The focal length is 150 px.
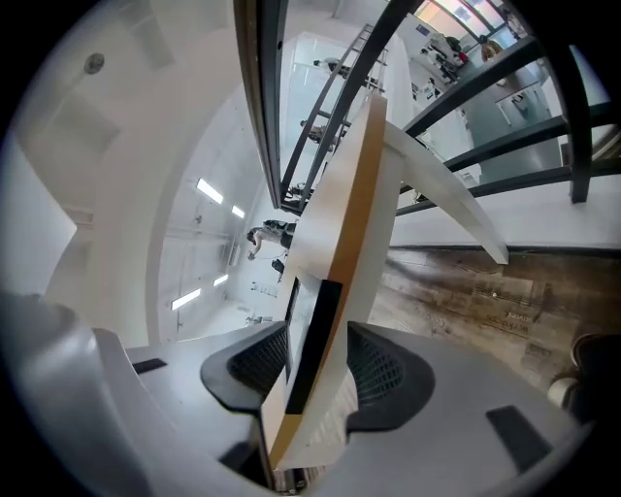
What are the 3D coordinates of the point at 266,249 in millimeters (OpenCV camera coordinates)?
(-2137, 11, 6395)

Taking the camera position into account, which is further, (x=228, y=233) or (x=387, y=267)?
(x=228, y=233)

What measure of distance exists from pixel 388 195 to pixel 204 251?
17.959 feet

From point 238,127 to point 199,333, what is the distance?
258.36 inches

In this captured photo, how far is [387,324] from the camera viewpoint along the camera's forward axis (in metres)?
0.897

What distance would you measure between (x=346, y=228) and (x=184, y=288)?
5.131m

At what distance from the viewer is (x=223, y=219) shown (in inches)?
194.60

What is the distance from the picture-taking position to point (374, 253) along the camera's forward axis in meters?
0.160

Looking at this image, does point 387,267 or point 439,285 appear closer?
point 439,285

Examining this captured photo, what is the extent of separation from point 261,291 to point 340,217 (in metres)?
7.046

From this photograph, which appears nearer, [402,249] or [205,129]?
[402,249]

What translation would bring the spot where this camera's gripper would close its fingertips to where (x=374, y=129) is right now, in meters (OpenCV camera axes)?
(0.075, -0.191, 0.027)

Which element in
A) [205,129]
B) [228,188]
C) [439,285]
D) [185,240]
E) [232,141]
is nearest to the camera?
[439,285]

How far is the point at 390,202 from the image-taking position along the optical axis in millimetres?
164

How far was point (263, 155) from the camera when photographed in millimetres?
506

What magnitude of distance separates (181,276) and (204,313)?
6.720 ft

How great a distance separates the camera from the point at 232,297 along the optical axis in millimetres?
6242

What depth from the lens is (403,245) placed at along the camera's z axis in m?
0.957

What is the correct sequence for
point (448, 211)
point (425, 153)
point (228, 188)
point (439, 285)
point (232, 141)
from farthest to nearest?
point (228, 188), point (232, 141), point (439, 285), point (448, 211), point (425, 153)

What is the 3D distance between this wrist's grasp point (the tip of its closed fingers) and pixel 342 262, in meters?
0.057

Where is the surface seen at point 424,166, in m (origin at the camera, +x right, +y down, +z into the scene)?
(0.161, -0.121, 0.167)

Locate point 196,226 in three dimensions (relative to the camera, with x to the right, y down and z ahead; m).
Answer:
(-3.306, -0.649, 3.467)

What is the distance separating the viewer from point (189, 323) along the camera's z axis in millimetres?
3504

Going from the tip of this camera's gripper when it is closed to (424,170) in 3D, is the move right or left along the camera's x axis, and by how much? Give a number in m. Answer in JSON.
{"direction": "right", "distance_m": 0.169}

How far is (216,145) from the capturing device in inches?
121.76

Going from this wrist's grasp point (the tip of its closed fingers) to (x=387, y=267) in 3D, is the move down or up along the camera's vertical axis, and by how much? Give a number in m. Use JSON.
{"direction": "down", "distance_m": 0.087}

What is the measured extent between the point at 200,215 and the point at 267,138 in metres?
4.439
